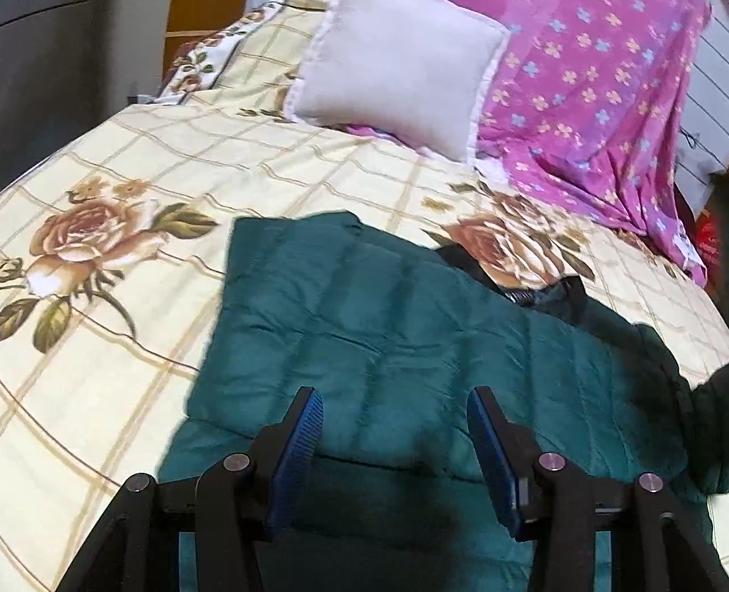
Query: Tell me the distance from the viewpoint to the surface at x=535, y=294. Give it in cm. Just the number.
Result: 32.3
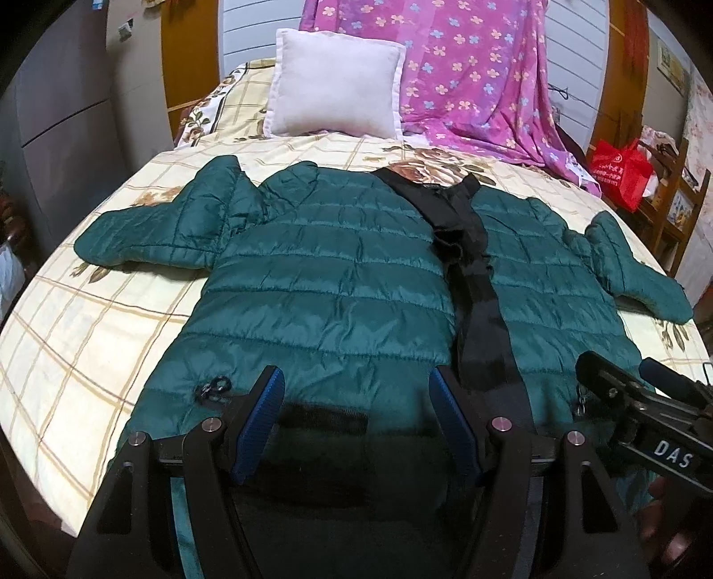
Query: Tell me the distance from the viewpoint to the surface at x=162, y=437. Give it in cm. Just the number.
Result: 12.1
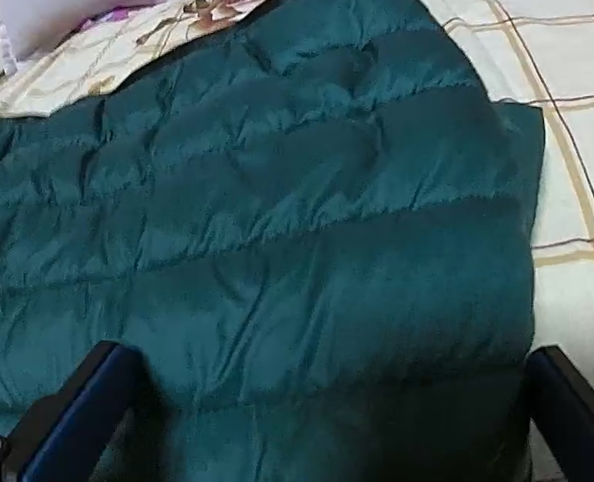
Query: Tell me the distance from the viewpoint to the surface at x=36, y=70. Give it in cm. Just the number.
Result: 53.9
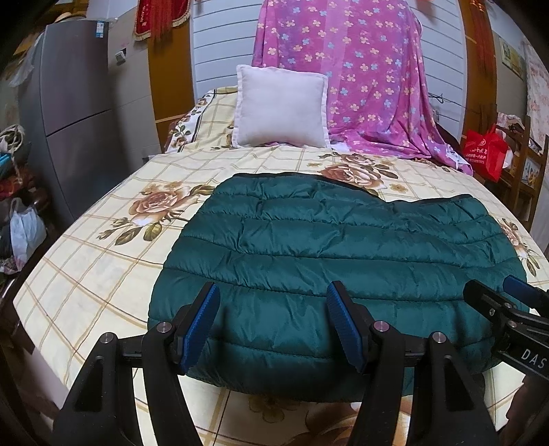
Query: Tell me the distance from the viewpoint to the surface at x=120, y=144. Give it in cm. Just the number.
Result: 126.0
